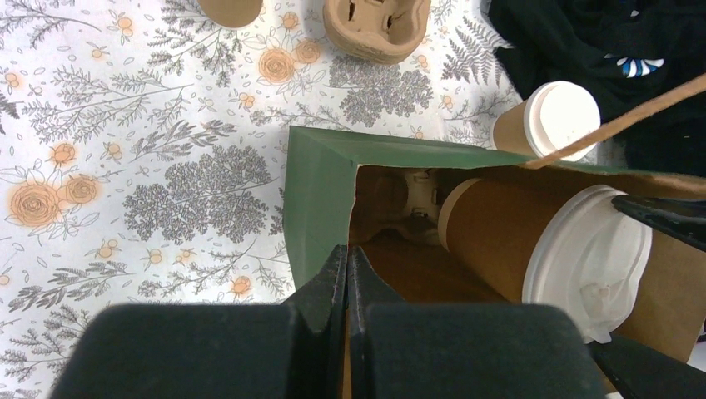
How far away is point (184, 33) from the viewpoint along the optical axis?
381 millimetres

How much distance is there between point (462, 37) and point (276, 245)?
13.85 inches

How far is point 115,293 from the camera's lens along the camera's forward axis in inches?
14.39

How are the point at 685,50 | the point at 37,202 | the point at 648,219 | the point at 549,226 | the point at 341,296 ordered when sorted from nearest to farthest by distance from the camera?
the point at 341,296 → the point at 648,219 → the point at 549,226 → the point at 37,202 → the point at 685,50

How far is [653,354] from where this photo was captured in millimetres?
181

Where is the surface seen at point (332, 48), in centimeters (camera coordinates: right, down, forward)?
(-2.6, -18.3, 42.0)

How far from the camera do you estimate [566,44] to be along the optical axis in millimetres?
424

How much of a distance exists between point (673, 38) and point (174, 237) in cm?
60.5

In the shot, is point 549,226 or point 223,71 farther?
point 223,71

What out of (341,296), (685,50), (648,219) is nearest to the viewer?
(341,296)

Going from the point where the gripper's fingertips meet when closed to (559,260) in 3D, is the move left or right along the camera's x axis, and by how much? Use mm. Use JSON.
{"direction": "right", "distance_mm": 102}

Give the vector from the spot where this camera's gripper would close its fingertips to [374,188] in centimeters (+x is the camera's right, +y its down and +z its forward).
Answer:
(2.3, -3.5, 23.5)

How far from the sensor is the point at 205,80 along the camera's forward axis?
0.386m

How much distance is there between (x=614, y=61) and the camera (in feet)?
1.400

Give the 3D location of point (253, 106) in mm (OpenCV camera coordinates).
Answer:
(-113, -108, 398)

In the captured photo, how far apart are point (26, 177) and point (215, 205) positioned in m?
0.178

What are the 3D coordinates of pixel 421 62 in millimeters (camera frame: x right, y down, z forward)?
(84, -177, 447)

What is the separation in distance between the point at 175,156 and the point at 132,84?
8.5 centimetres

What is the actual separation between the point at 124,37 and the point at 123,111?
7.7 centimetres

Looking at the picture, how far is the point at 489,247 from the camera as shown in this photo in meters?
0.211

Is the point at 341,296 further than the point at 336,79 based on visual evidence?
No

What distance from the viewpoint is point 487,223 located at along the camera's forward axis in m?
0.217

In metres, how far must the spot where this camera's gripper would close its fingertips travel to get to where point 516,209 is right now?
0.109

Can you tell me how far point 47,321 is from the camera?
13.83 inches

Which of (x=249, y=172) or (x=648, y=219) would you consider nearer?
(x=648, y=219)

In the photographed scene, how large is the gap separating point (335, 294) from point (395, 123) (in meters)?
0.372

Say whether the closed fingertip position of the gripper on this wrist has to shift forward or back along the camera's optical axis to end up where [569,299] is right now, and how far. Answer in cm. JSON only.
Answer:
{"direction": "forward", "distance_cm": 3.2}
